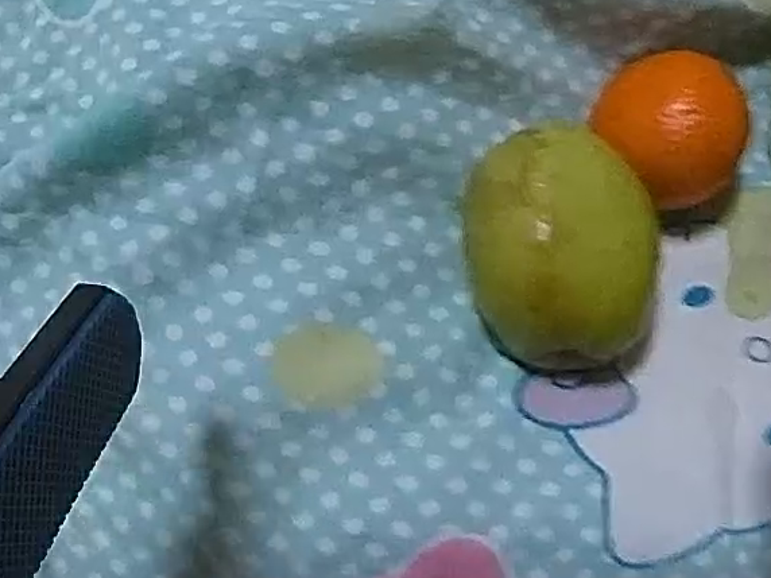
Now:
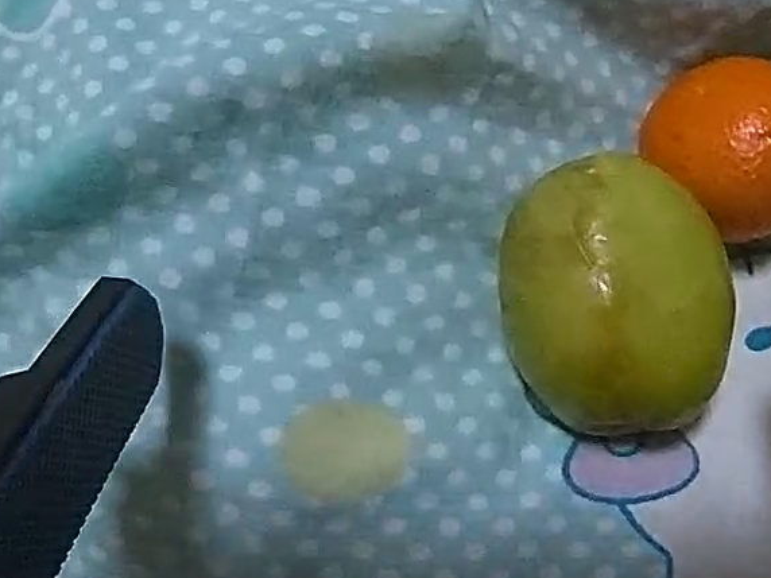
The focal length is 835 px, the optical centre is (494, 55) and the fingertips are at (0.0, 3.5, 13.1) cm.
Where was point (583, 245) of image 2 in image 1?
[526, 190]
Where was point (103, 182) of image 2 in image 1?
[136, 133]
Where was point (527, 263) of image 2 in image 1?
[483, 212]
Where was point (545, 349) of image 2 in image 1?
[495, 284]
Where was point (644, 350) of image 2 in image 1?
[575, 281]
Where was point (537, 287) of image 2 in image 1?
[490, 233]
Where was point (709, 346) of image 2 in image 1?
[634, 284]
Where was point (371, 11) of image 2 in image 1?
[360, 3]
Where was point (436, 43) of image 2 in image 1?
[412, 30]
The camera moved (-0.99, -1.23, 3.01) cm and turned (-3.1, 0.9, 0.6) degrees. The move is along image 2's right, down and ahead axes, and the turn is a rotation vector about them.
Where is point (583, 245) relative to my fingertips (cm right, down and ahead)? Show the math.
In image 1: (526, 190)
Lens distortion: small
Without the rotation = (526, 190) rotated by (3.1, -0.9, -0.6) degrees = (514, 144)
Parallax in y = 144 − 245 = -101 px
Pixels from centre = 144 − 55 = 89 px
Depth = (focal length × move down − pixels from centre × move ahead) ÷ parallax = (835 × (-1.23) − 89 × 3.01) ÷ (-101) = (-1027.05 − 267.89) ÷ (-101) = -1294.94 ÷ (-101) = 12.8 cm
Right of the camera = (x − centre x) × depth ÷ focal length = (583 − 494) × 12.8 ÷ 835 = 1.4 cm
Down from the camera = (y − centre y) × depth ÷ focal length = (245 − 55) × 12.8 ÷ 835 = 2.9 cm
Offset = (right, down, depth) − fingertips = (1.4, 2.9, 12.8) − (0.0, 3.5, 13.1) = (1.4, -0.6, -0.3) cm
Is that point where the fingertips would close? yes
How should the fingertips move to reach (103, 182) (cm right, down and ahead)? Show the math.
In image 1: (136, 133)
Lens distortion: large, but it mostly cancels out here
Without the rotation = (136, 133) rotated by (3.1, -0.9, -0.6) degrees = (122, 92)
Parallax in y = 92 − 182 = -90 px
Pixels from centre = 92 − 55 = 37 px
Depth = (focal length × move down − pixels from centre × move ahead) ÷ parallax = (835 × (-1.23) − 37 × 3.01) ÷ (-90) = (-1027.05 − 111.37) ÷ (-90) = -1138.42 ÷ (-90) = 12.6 cm
Right of the camera ≈ -6.4 cm
Down from the camera ≈ 2.1 cm
Offset = (right, down, depth) − fingertips = (-6.4, 2.1, 12.6) − (0.0, 3.5, 13.1) = (-6.4, -1.4, -0.5) cm
Is that point where the fingertips would close? no
